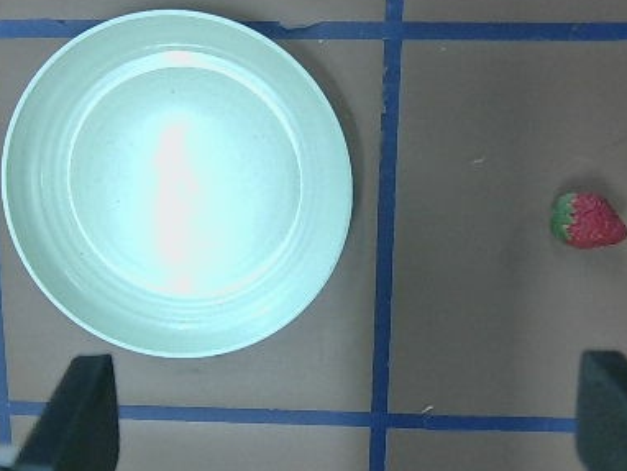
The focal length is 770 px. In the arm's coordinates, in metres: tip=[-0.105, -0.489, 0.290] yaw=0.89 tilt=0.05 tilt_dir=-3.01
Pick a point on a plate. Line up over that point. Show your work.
Plate: pixel (176, 192)
Spot straight below the gripper: (340, 168)
Gap right in the picture ≈ -0.093 m
Gap up in the picture ≈ -0.015 m
Picture right, in the arm's axes = (cos(yaw), sin(yaw)) = (cos(0.89), sin(0.89)) = (0.629, 0.777)
Picture up, in the arm's axes = (-sin(yaw), cos(yaw)) = (-0.777, 0.629)
Move = gap right · picture right + gap up · picture up = -0.093 · (0.629, 0.777) + (-0.015) · (-0.777, 0.629) = (-0.047, -0.082) m
New position = tip + move = (-0.105, -0.489) + (-0.047, -0.082) = (-0.152, -0.571) m
Length of the move = √((-0.047)² + (-0.082)²) = 0.095 m
Lined up before the move (within 0.02 m)? 0.095 ≥ 0.02, so no
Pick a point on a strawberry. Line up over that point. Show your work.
Strawberry: pixel (585, 222)
Spot straight below the gripper: (340, 168)
Gap right in the picture ≈ 0.132 m
Gap up in the picture ≈ -0.028 m
Picture right, in the arm's axes = (cos(yaw), sin(yaw)) = (cos(0.89), sin(0.89)) = (0.629, 0.777)
Picture up, in the arm's axes = (-sin(yaw), cos(yaw)) = (-0.777, 0.629)
Move = gap right · picture right + gap up · picture up = 0.132 · (0.629, 0.777) + (-0.028) · (-0.777, 0.629) = (0.105, 0.085) m
New position = tip + move = (-0.105, -0.489) + (0.105, 0.085) = (0.000, -0.404) m
Length of the move = √(0.105² + 0.085²) = 0.135 m
Lined up before the move (within 0.02 m)? 0.135 ≥ 0.02, so no
